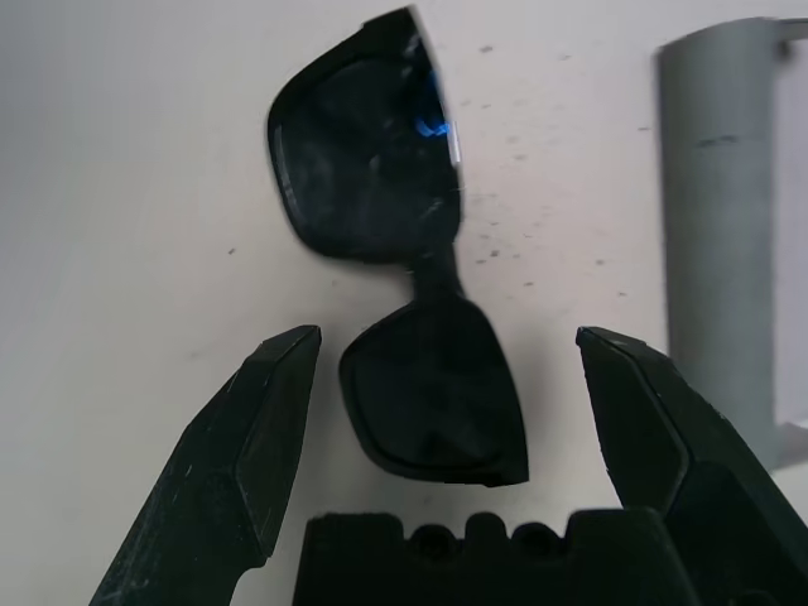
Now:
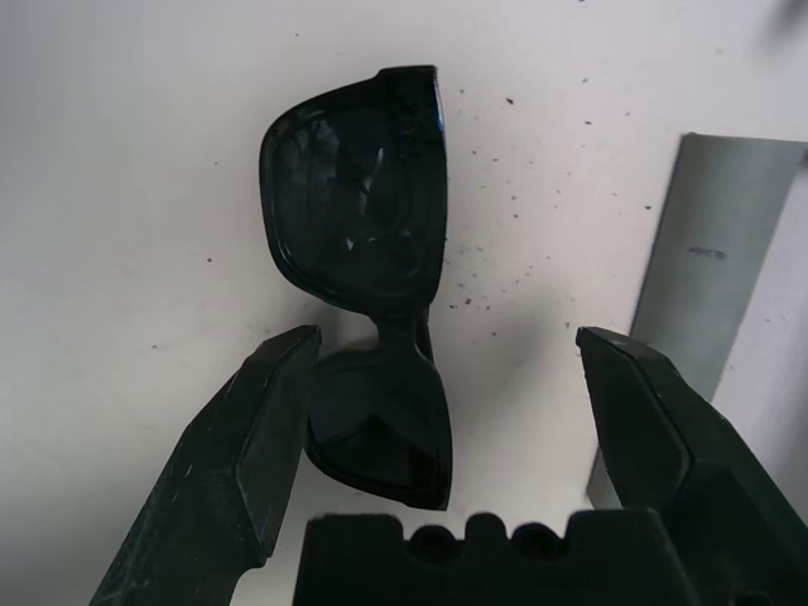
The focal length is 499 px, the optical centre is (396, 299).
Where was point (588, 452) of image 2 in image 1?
hidden
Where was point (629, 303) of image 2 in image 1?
[655, 228]
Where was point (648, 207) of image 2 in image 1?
[643, 129]
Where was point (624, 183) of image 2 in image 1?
[615, 106]
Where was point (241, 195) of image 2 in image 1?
[254, 174]
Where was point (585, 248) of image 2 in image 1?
[595, 177]
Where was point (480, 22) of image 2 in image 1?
out of view
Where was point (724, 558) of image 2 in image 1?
on the gripper
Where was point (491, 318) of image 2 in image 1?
[523, 266]
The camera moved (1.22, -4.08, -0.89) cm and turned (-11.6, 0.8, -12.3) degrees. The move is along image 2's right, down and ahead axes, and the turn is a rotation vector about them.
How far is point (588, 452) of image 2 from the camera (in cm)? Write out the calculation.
Same point in image 1: hidden, so can't triangulate
Estimated depth ≈ 20.5 cm
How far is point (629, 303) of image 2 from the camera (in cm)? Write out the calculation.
Same point in image 1: (655, 228)
Lens distortion: small
Without the rotation = (655, 228) rotated by (11.6, -0.8, 12.3) degrees = (677, 182)
Parallax in y = 182 − 303 = -121 px
Pixels from centre = 182 − 299 = -117 px
Depth = (focal length × move down − pixels from centre × move ahead) ÷ parallax = (499 × (-4.08) − (-117) × (-0.89)) ÷ (-121) = (-2035.92 − 104.13) ÷ (-121) = -2140.05 ÷ (-121) = 17.7 cm
